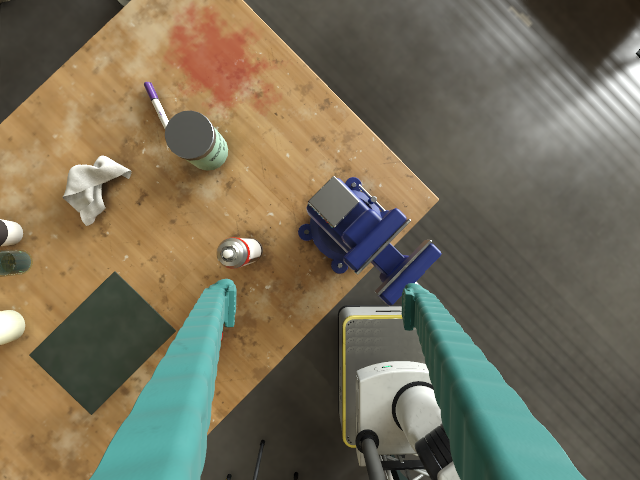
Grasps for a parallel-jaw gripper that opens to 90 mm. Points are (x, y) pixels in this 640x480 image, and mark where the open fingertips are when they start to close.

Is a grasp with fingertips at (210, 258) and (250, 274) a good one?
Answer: No

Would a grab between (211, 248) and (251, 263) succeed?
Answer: Yes

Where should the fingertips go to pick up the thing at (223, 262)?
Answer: [[221, 269], [243, 238]]

